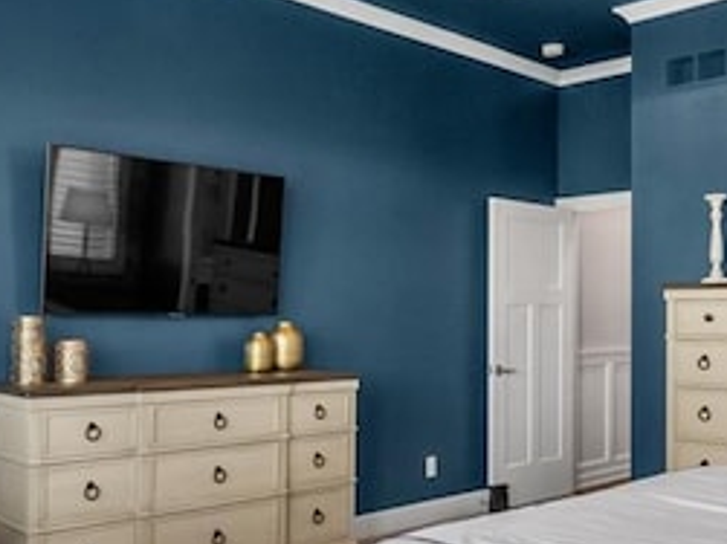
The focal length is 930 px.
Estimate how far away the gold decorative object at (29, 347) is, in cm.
369.4
